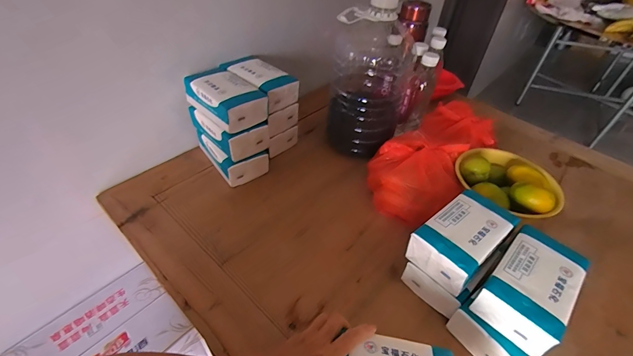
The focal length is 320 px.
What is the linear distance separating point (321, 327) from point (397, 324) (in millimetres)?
132

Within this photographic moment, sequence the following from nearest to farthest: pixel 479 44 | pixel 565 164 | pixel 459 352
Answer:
pixel 459 352, pixel 565 164, pixel 479 44

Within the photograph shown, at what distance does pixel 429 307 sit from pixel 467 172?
0.262m

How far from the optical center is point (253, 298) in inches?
18.75

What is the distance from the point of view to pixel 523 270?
0.406m

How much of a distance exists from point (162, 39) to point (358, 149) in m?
0.449

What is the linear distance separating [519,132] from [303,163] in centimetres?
61.1

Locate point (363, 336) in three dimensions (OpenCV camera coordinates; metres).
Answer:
(0.057, 0.194, 0.383)

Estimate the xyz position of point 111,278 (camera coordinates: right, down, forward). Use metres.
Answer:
(-0.484, 0.238, 0.743)

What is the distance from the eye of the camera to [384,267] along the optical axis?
0.530m

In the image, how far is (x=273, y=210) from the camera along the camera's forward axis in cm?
60.2

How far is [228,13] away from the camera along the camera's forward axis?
0.643 meters

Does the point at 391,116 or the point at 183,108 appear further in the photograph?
the point at 183,108

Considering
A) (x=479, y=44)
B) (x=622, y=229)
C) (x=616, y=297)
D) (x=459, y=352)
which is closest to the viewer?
(x=459, y=352)

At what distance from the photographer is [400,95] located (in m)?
0.681

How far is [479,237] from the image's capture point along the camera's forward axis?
445 mm

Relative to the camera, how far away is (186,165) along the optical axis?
2.251ft

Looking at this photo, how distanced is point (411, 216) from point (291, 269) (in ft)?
0.777

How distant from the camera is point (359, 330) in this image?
0.387m

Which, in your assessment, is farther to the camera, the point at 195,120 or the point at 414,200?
the point at 195,120

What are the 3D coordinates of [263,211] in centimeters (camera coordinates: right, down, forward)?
(-10.0, 6.4, 60.1)

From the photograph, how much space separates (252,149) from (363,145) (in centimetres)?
25.8

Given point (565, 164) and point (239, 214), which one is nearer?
point (239, 214)
